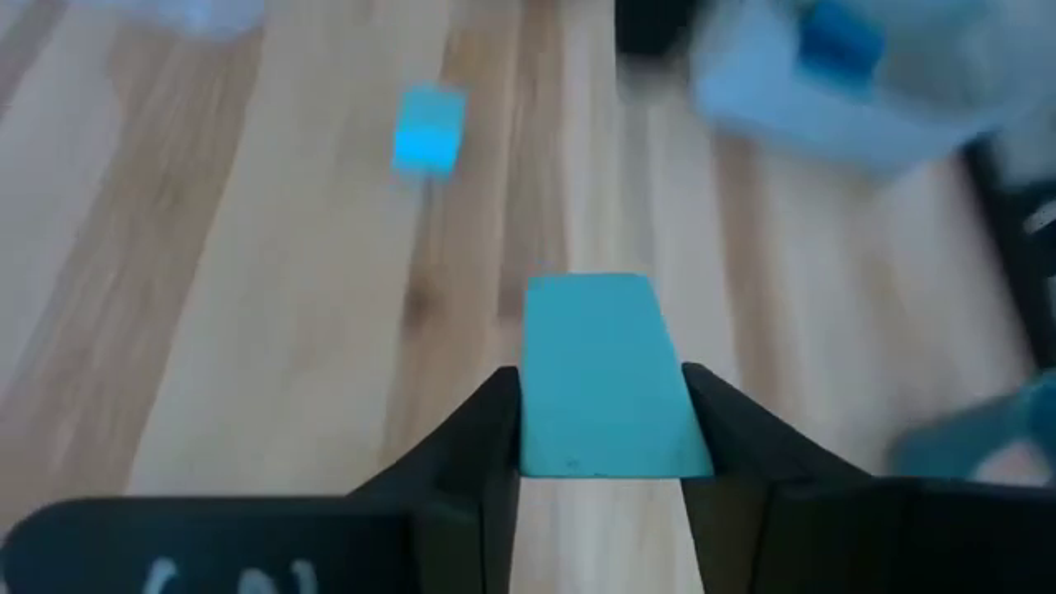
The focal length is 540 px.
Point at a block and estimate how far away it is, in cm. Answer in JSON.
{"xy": [611, 426], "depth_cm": 8.9}
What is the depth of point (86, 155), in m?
0.230
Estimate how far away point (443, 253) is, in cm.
26.0
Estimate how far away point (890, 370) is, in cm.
31.3
